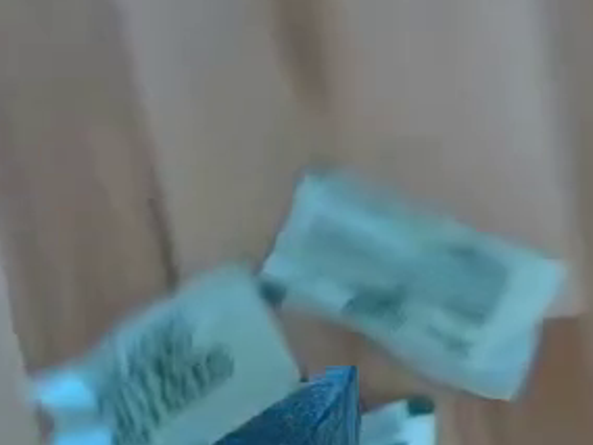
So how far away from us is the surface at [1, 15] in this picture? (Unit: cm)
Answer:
17.5cm.
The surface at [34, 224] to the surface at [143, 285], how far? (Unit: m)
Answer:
0.029m.
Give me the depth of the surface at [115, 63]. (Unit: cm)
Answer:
16.7cm.
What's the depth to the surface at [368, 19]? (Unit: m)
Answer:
0.149m.
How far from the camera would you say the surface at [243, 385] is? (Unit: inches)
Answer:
6.2in.
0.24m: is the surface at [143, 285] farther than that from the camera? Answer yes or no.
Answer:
No.
